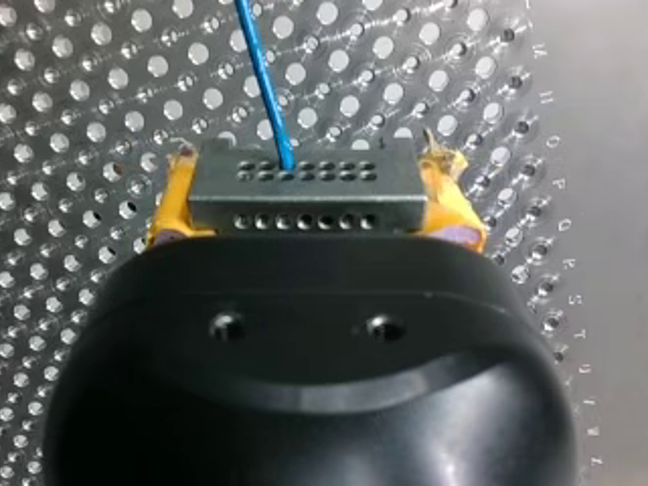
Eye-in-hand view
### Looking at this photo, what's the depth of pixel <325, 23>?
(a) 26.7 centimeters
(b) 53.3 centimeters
(a) 26.7 centimeters

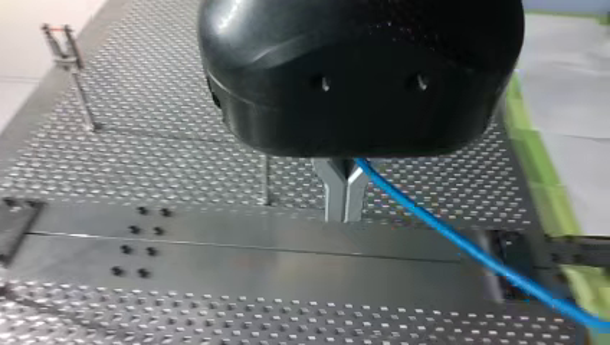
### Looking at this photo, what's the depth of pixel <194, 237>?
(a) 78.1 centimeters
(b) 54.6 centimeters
(b) 54.6 centimeters

